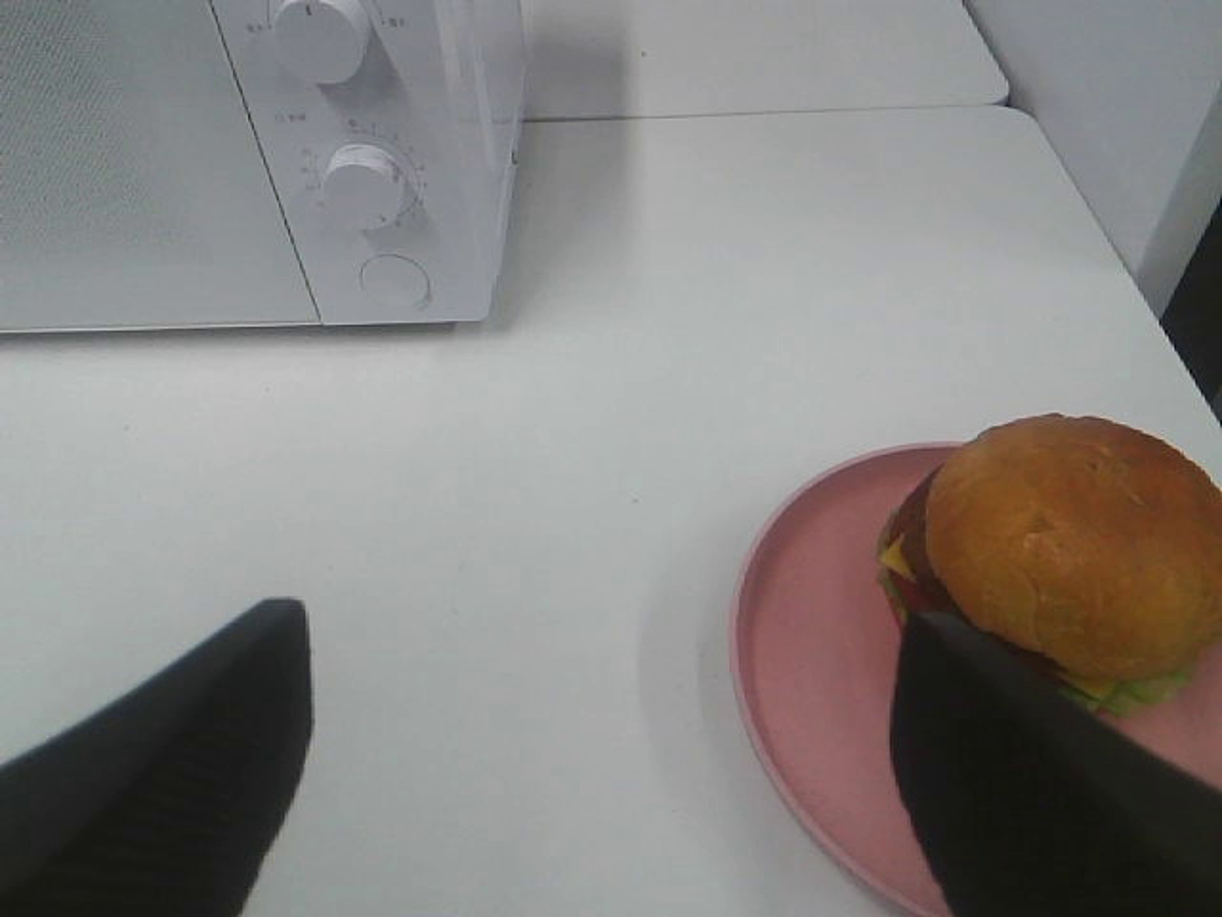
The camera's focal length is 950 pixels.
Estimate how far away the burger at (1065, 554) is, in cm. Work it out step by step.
Physical span ≈ 8.7 cm
Edge pixels: (1022, 648), (1126, 426)
Span in the image = √((1126 - 1022)² + (648 - 426)²) = 245 px
Depth = focal length · physical span / span in the image = 950 · 8.7 / 245 = 33.7 cm
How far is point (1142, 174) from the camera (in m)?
0.543
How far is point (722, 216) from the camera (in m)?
0.608
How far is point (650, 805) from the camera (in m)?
0.349
